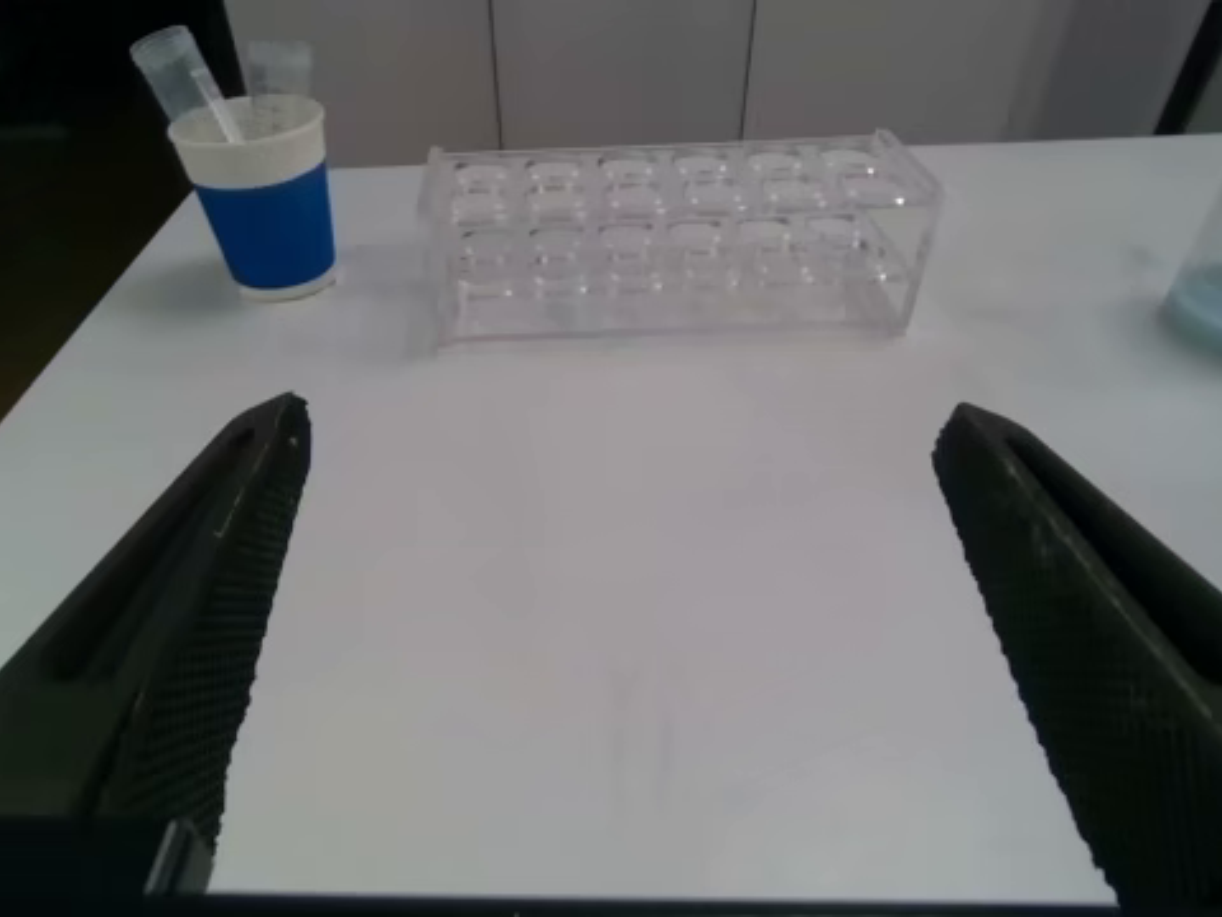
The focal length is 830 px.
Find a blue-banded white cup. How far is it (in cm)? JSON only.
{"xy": [258, 177], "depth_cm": 40.6}
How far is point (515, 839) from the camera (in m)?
0.230
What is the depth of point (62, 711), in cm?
7.0
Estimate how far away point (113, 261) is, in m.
2.224
